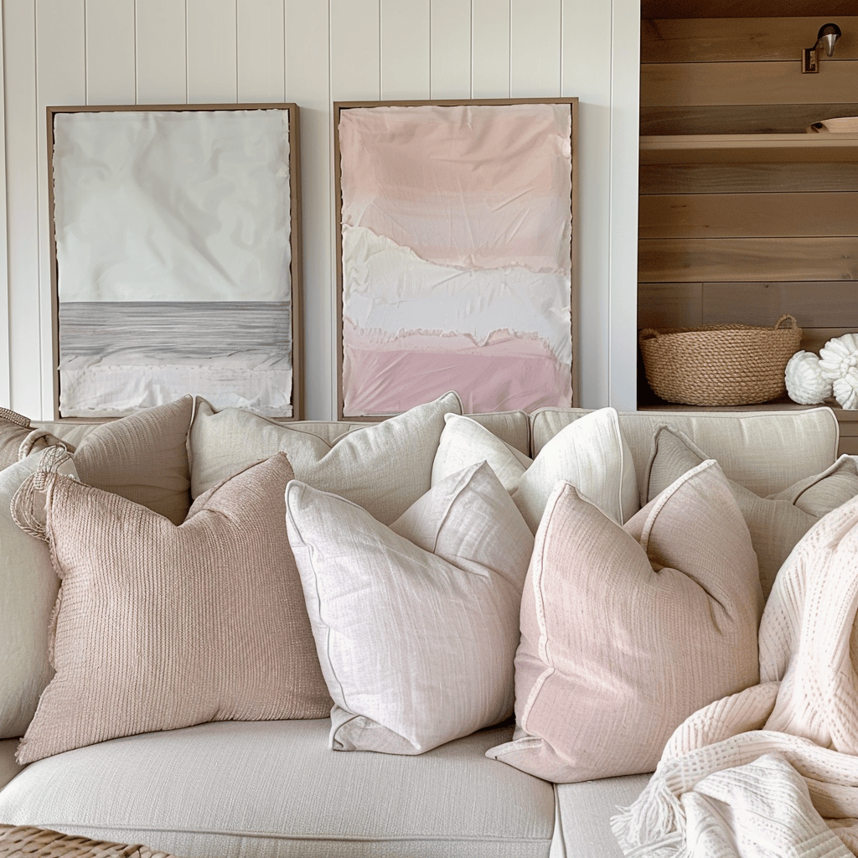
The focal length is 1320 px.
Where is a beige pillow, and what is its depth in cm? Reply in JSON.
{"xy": [632, 628], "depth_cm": 198.8}
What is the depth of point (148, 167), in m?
3.32
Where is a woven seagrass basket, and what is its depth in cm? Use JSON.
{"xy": [720, 361], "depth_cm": 333.8}
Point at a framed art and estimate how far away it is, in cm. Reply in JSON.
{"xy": [455, 255], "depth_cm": 330.2}
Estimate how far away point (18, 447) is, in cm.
232.9
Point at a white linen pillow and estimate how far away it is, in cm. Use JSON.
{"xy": [415, 609], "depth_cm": 204.9}
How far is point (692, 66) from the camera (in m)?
3.62
